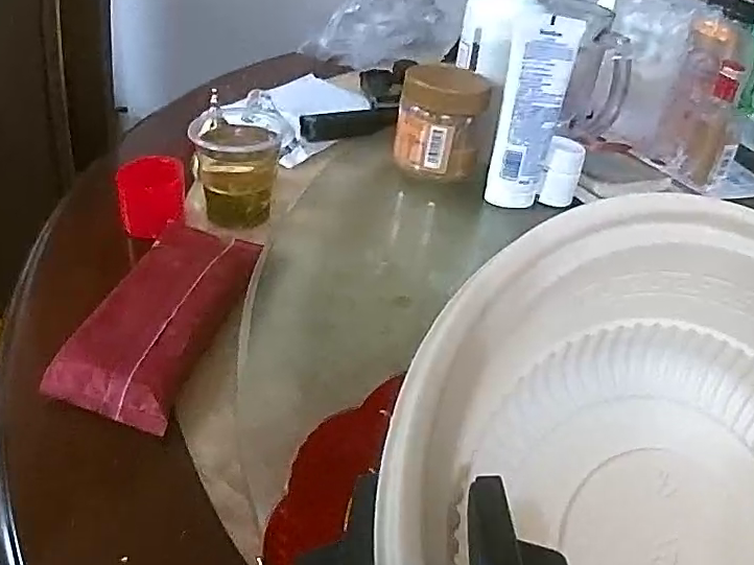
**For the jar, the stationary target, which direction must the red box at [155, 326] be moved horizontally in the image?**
right

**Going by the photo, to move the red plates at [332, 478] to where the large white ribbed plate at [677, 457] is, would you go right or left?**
right

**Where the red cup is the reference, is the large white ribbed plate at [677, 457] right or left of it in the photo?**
right

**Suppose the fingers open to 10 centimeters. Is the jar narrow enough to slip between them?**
yes

